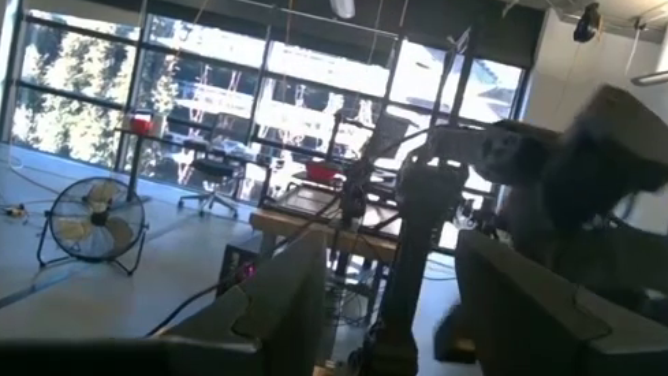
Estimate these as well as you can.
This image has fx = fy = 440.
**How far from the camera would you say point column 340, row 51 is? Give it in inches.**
180.8in

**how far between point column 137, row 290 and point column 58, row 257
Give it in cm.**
66.0cm

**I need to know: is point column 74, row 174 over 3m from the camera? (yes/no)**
Yes

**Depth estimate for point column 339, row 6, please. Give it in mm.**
4344mm

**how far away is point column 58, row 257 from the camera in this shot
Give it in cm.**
302.7cm

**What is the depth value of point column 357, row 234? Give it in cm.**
194.4cm

